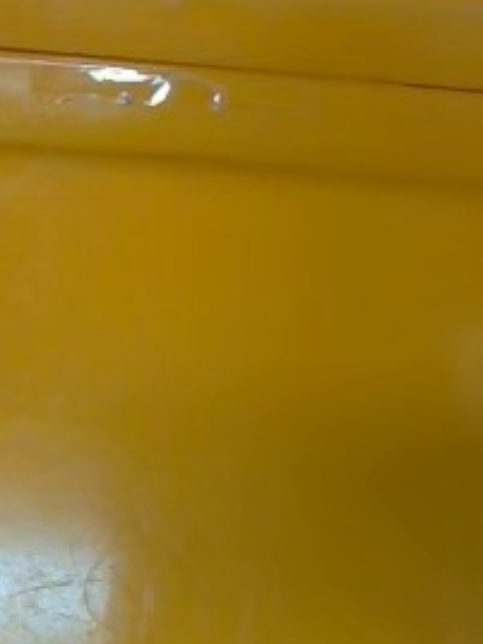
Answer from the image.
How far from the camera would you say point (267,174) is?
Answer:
22.4cm.
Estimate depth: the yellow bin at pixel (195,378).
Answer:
24.3cm.
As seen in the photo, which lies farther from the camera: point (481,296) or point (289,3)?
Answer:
Point (481,296).
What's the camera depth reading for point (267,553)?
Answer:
26.4cm.
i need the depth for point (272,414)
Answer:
24.8cm.
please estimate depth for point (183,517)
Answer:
25.8cm.
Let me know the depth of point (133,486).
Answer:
25.4cm.
